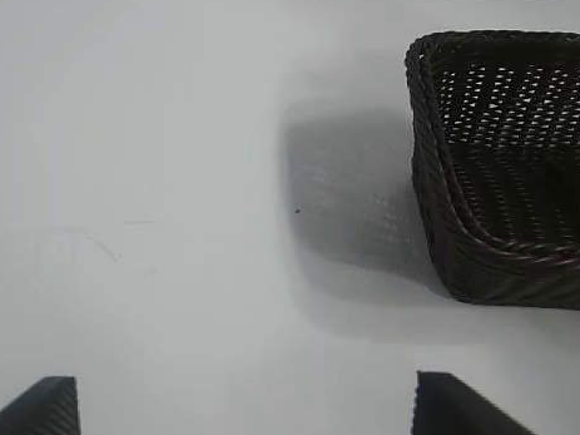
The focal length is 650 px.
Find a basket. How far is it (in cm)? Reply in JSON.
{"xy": [526, 117], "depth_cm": 48.6}
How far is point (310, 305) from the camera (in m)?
0.42
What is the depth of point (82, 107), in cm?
53.1
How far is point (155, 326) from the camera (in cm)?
40.5
